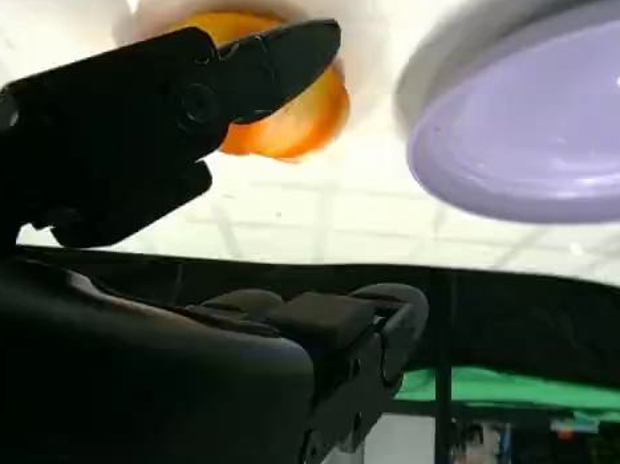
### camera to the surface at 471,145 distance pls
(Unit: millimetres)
Approx. 286 millimetres

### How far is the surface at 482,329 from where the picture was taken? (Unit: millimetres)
Approx. 853 millimetres

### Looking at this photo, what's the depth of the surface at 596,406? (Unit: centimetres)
Approx. 97.6 centimetres

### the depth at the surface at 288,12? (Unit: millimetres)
Approx. 211 millimetres

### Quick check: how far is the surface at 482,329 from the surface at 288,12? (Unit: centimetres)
Approx. 74.9 centimetres

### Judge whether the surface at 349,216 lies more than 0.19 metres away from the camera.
Yes

